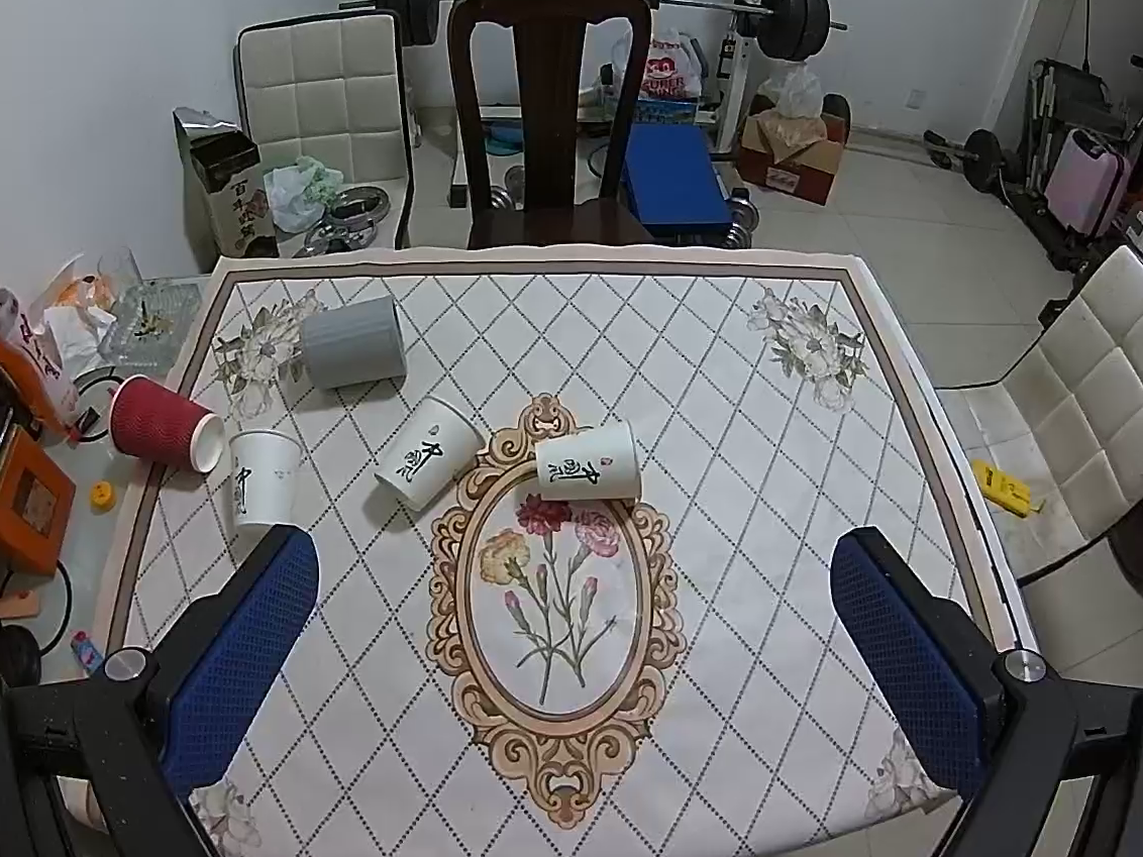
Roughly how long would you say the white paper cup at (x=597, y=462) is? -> about 8.8cm
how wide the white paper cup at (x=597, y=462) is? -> about 6.2cm
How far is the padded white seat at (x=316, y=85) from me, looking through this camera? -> about 128.3cm
